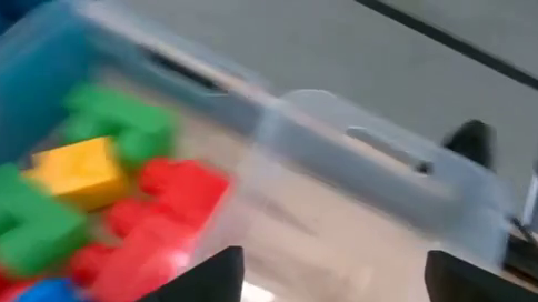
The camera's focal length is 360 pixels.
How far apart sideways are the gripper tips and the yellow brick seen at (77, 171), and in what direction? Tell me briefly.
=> Estimate: 0.142 m left.
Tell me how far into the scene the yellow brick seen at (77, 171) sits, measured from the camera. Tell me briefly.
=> Estimated at 0.211 m.
